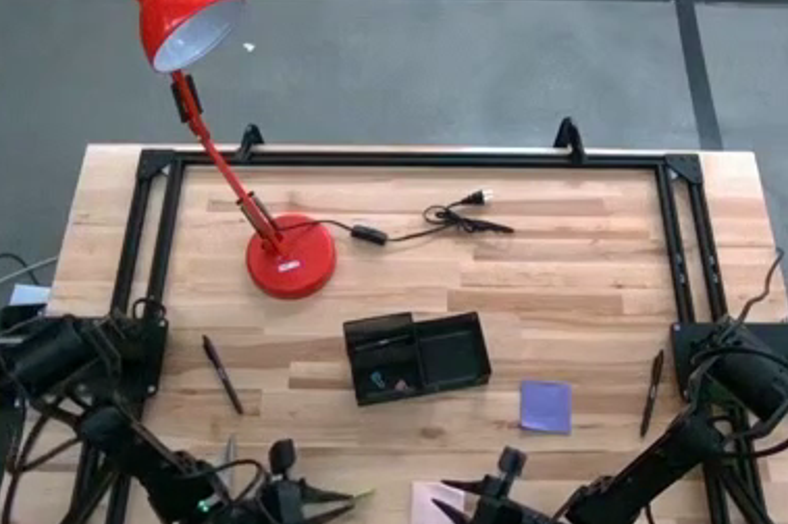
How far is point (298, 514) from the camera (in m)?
0.81
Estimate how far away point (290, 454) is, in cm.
88.2
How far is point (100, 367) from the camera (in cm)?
88.9
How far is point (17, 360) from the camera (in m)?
0.64
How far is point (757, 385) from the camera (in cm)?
65.8
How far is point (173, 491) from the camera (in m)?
0.78
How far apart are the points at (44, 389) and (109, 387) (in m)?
0.06
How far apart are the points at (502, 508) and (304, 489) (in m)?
0.26
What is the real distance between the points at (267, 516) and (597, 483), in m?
0.41
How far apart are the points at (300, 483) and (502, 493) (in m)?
0.27
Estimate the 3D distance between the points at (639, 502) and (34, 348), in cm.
65.2
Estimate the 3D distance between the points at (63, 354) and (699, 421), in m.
0.64
